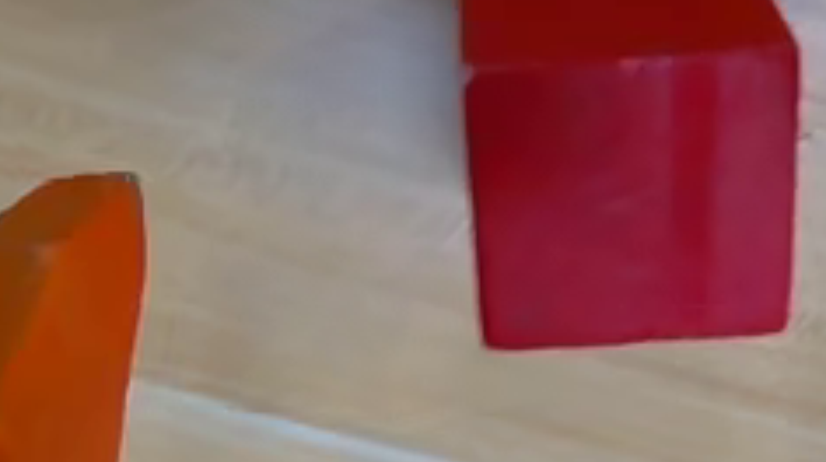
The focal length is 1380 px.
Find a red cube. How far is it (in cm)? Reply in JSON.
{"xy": [631, 75], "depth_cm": 15.7}
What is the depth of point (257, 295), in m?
0.220
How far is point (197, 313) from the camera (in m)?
0.221
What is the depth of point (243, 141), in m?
0.208
